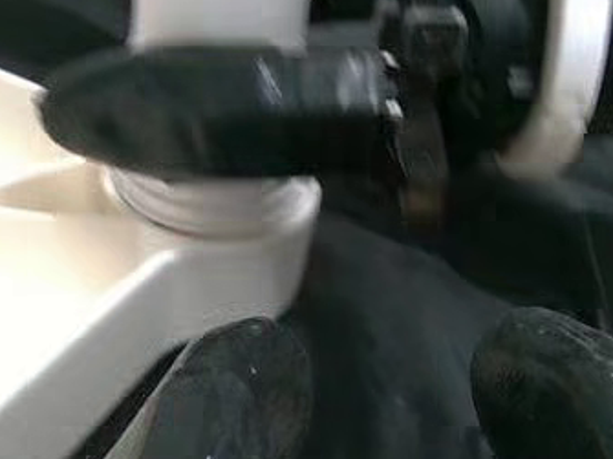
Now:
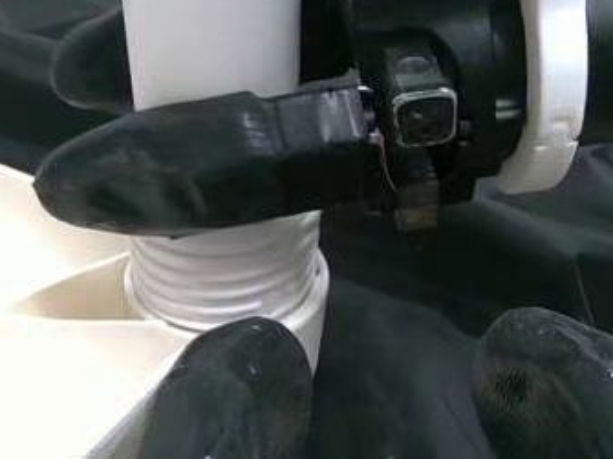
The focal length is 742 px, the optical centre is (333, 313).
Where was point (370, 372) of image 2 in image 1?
[372, 316]
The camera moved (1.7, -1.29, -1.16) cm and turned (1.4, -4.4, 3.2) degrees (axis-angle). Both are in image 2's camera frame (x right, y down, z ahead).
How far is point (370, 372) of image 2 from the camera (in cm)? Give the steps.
Same point in image 1: (372, 316)
Lens distortion: small
Without the rotation = (372, 316) rotated by (-1.4, 4.4, -3.2) degrees = (430, 330)
Disparity in x = 430 - 370 = 60 px
Pixels from centre = 430 - 333 = 97 px
Depth = (focal length * move right - pixels from centre * move ahead) / disparity = (742 * 1.7 - 97 * (-1.16)) / 60 = (1261.4 - (-112.52)) / 60 = 1373.92 / 60 = 22.9 cm
